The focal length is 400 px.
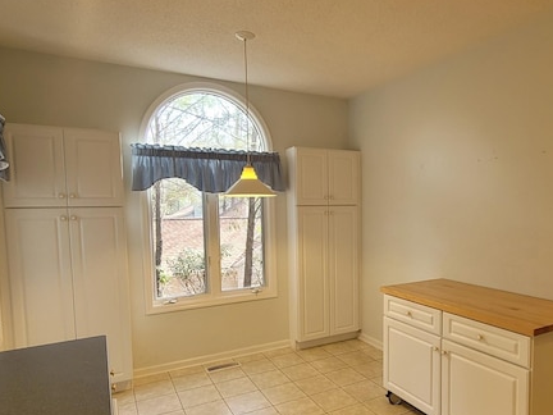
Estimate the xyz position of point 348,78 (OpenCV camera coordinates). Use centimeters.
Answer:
(71, -122, 386)

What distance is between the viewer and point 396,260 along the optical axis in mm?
3786

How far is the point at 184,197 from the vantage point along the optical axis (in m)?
3.90

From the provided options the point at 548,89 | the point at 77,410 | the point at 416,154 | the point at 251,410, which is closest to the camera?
the point at 77,410

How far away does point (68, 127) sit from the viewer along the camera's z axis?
3.33m

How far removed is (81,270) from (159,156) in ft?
3.69

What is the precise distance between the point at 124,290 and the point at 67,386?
178 cm

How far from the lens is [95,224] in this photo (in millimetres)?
3289

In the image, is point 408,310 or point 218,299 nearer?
point 408,310

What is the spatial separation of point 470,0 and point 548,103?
2.65ft

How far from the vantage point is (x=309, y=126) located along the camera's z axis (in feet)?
14.4

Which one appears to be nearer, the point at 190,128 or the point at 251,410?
the point at 251,410

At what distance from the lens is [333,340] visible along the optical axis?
4.26 m

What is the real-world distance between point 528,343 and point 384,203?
2251mm

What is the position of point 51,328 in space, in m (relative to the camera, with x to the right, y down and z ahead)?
(-1.67, 0.92, 3.15)

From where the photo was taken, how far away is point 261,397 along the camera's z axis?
3.12m

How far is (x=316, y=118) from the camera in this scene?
443 cm

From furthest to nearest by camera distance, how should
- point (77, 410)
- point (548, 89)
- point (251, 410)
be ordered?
point (251, 410), point (548, 89), point (77, 410)

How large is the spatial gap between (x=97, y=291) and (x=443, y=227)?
286 centimetres

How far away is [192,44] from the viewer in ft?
10.3

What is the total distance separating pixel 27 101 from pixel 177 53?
1.22 m

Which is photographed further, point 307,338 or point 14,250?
point 307,338

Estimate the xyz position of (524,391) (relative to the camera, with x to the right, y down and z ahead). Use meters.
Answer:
(1.30, 0.96, 1.87)
